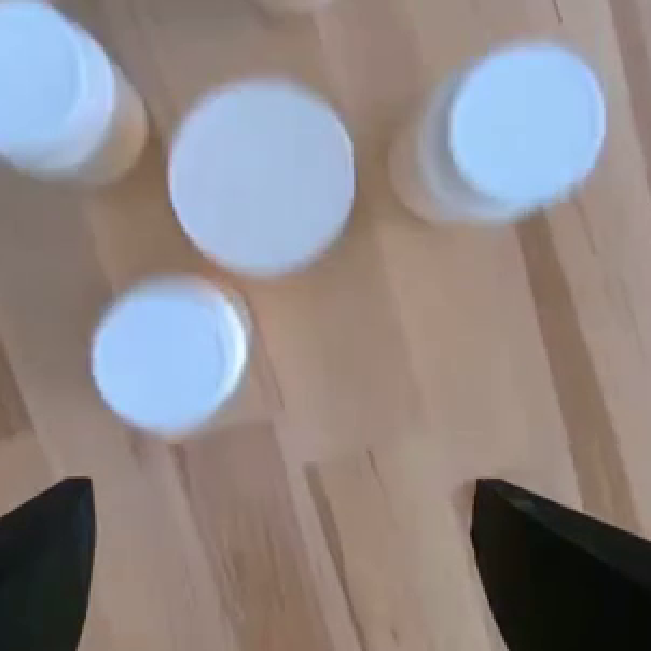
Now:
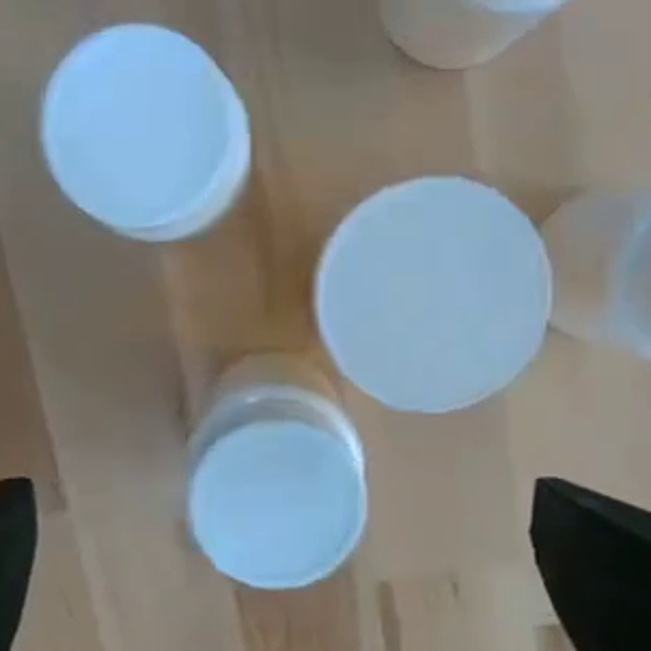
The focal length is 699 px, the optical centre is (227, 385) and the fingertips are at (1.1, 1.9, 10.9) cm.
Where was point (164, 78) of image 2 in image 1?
[32, 39]
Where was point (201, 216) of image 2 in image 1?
[82, 145]
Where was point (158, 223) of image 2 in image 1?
[43, 149]
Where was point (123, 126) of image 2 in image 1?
[6, 78]
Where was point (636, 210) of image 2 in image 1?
[432, 97]
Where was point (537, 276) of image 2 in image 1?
[342, 152]
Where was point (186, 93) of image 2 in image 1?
[45, 48]
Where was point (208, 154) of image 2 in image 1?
[66, 87]
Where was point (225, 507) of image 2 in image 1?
[126, 370]
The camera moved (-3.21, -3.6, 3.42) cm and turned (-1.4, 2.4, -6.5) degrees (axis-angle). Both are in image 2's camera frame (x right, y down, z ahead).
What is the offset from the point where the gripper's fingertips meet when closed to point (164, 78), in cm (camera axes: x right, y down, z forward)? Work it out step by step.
In image 1: (32, 39)
Lens distortion: small
Without the rotation = (32, 39) rotated by (1.4, -2.4, 6.5) degrees = (40, -9)
Disparity in x = 40 − 164 = -124 px
Pixels from centre = 40 − 227 = -187 px
Depth = (focal length × move right − pixels from centre × move ahead) ÷ disparity = (699 × (-3.21) − (-187) × 3.42) ÷ (-124) = (-2243.79 − (-639.54)) ÷ (-124) = -1604.25 ÷ (-124) = 12.9 cm
Right of the camera = (x − centre x) × depth ÷ focal length = (164 − 227) × 12.9 ÷ 699 = -1.2 cm
Down from the camera = (y − centre y) × depth ÷ focal length = (78 − 385) × 12.9 ÷ 699 = -5.7 cm
Offset = (right, down, depth) − fingertips = (-1.2, -5.7, 12.9) − (1.1, 1.9, 10.9) = (-2.3, -7.6, 2.0) cm
Would closing now pinch that exact spot? no
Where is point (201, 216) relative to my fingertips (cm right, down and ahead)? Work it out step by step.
In image 1: (82, 145)
Lens distortion: small
Without the rotation = (82, 145) rotated by (1.4, -2.4, 6.5) degrees = (79, 107)
Disparity in x = 79 − 201 = -122 px
Pixels from centre = 79 − 227 = -148 px
Depth = (focal length × move right − pixels from centre × move ahead) ÷ disparity = (699 × (-3.21) − (-148) × 3.42) ÷ (-122) = (-2243.79 − (-506.16)) ÷ (-122) = -1737.63 ÷ (-122) = 14.2 cm
Right of the camera = (x − centre x) × depth ÷ focal length = (201 − 227) × 14.2 ÷ 699 = -0.5 cm
Down from the camera = (y − centre y) × depth ÷ focal length = (216 − 385) × 14.2 ÷ 699 = -3.4 cm
Offset = (right, down, depth) − fingertips = (-0.5, -3.4, 14.2) − (1.1, 1.9, 10.9) = (-1.6, -5.3, 3.3) cm
Would closing now pinch that exact spot? no
